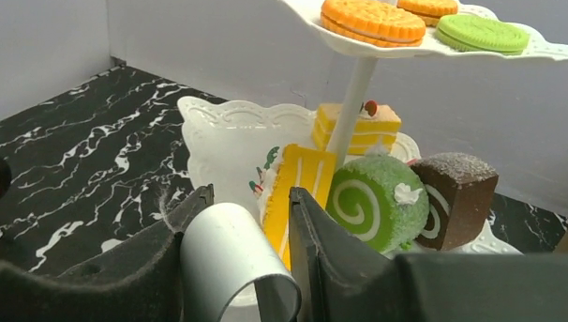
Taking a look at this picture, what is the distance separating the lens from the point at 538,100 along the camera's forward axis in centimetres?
54.2

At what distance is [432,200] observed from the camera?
0.250 meters

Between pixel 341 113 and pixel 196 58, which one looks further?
pixel 196 58

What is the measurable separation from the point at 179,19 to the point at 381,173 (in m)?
0.533

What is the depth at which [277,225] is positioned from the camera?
227 millimetres

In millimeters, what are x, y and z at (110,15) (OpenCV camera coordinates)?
(-306, -255, 693)

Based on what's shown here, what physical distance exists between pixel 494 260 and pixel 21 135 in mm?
565

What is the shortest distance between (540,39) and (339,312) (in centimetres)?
21.2

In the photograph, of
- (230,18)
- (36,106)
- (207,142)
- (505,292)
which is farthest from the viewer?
(230,18)

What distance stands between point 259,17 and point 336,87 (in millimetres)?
160

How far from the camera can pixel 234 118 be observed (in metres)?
0.316

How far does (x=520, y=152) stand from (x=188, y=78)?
0.528m

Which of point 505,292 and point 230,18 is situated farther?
point 230,18

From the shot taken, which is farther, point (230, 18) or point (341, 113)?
point (230, 18)

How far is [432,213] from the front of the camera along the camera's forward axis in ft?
0.826

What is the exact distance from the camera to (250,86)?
2.200ft

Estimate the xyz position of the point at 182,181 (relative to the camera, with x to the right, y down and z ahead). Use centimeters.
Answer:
(-11.9, 2.4, 47.2)

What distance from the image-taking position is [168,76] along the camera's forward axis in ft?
2.340

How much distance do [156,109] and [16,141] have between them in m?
0.187

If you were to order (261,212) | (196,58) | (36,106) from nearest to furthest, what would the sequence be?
(261,212) < (36,106) < (196,58)

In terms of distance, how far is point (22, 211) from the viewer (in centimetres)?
38.9

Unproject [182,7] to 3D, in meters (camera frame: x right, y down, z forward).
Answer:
(-0.165, -0.249, 0.644)

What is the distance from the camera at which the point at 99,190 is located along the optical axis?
43.4 centimetres
